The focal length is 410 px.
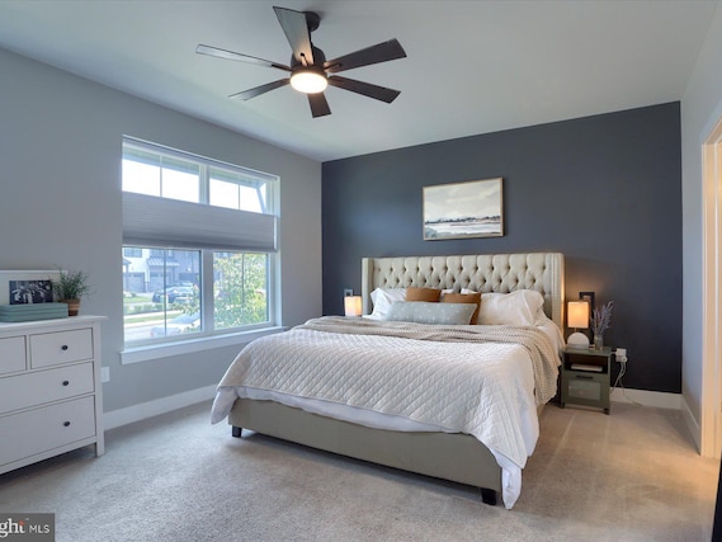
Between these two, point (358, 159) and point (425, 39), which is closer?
point (425, 39)

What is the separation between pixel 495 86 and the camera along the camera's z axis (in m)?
3.22

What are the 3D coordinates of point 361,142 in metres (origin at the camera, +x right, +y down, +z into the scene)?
(0.00, -1.47, 4.68)

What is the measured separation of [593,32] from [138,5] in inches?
105

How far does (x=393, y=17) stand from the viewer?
2.35 meters

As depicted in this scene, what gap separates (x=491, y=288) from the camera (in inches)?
165

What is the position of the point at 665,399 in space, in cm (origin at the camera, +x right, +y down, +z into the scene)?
(271, 114, 355)

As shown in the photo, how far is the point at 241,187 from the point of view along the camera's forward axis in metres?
4.56

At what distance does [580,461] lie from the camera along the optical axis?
2.56m

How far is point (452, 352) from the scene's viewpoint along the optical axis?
2468mm

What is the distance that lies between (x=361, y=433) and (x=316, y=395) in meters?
0.36

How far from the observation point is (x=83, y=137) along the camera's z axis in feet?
10.4

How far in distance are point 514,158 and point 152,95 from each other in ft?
11.3

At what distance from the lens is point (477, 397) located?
2.08 meters

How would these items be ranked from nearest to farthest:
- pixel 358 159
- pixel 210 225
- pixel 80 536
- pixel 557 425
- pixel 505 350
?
pixel 80 536
pixel 505 350
pixel 557 425
pixel 210 225
pixel 358 159

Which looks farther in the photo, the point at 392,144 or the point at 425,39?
the point at 392,144

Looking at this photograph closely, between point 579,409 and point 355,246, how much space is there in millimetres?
3042

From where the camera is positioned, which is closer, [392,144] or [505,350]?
[505,350]

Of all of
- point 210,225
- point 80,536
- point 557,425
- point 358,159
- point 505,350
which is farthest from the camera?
point 358,159

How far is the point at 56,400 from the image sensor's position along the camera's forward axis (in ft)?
8.49

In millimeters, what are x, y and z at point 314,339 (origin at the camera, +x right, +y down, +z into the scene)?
(-331, 487, 2916)

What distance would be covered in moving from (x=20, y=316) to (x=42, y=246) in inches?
23.8

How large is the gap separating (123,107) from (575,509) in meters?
4.21
